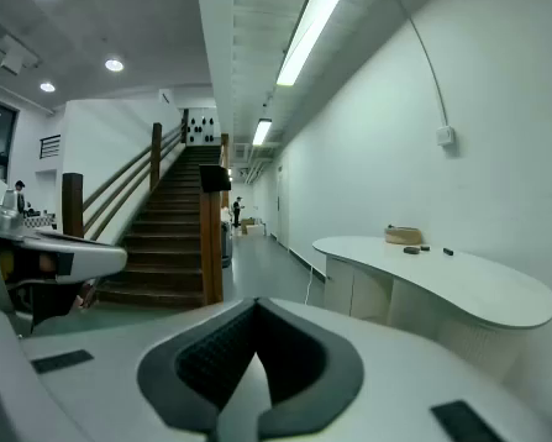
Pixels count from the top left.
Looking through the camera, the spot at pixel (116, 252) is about 13.5cm away.
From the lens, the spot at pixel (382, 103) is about 118.4cm away.
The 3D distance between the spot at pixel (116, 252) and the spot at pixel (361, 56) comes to 211.2cm.
